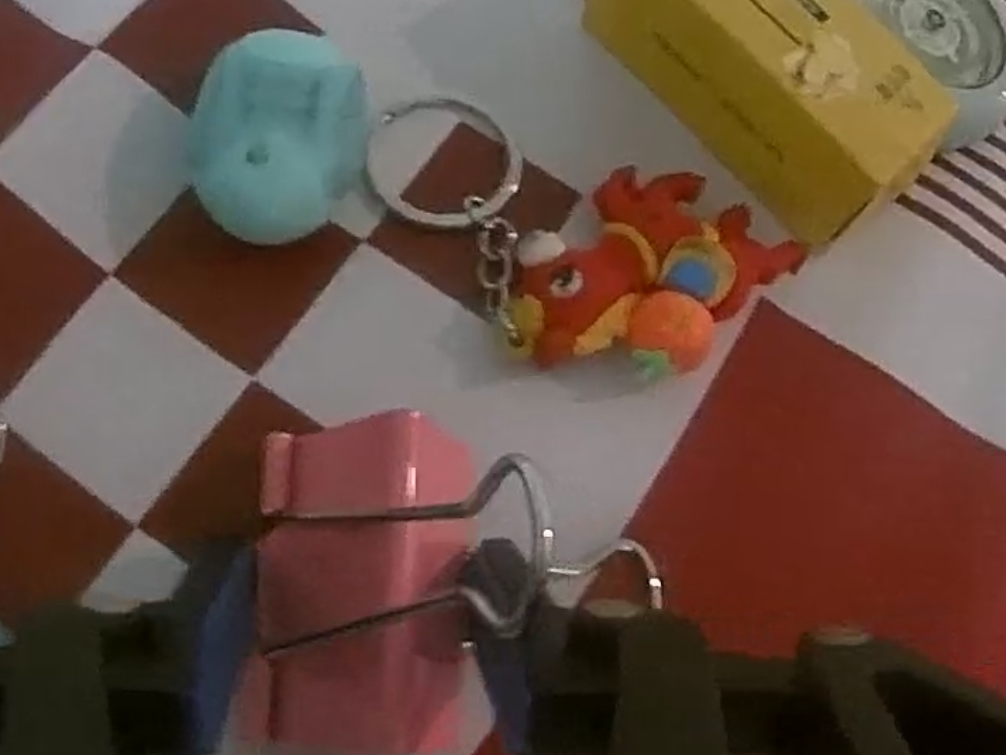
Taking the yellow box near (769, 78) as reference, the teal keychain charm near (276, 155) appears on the left side in the photo.
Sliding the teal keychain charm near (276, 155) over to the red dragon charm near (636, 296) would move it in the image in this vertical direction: down.
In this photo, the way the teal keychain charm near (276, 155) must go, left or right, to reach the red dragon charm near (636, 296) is right.
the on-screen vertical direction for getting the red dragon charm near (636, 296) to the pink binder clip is down
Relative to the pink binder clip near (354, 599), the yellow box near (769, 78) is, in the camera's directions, 74mm to the right, 80mm up and 42mm forward.
